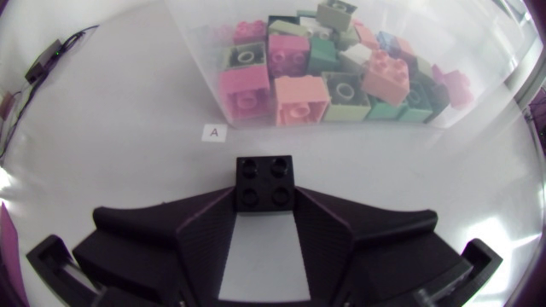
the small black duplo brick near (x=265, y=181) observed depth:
3.9 in
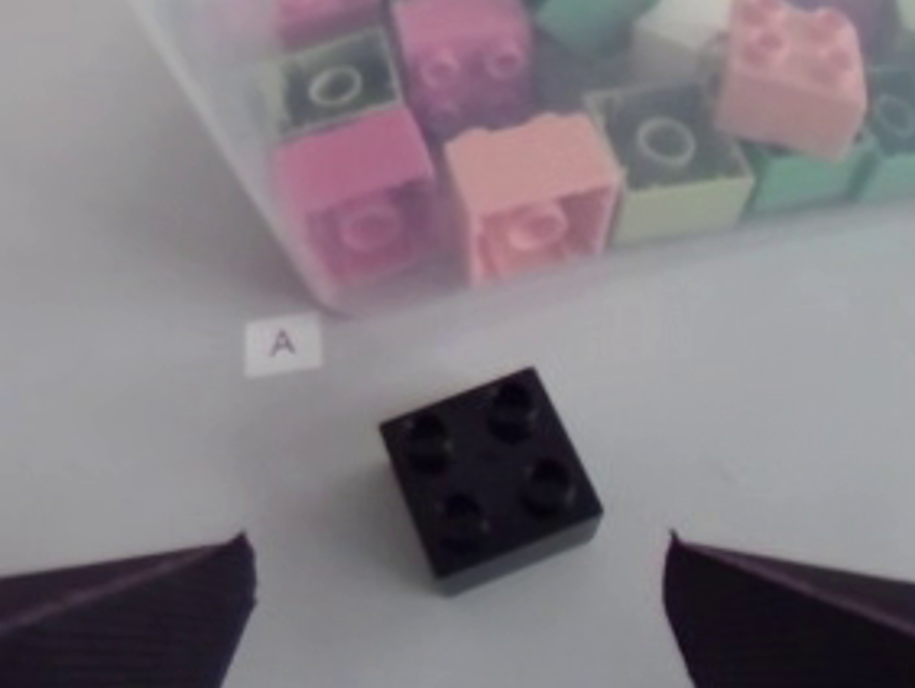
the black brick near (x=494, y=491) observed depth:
5.0 in
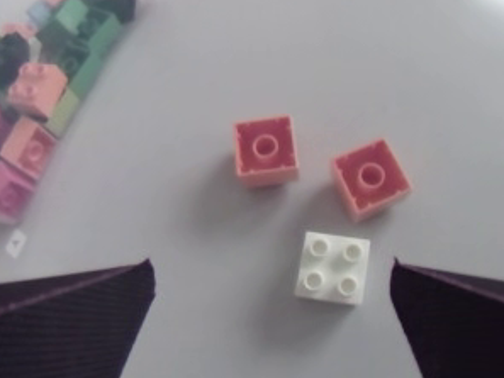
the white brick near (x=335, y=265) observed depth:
6.9 in
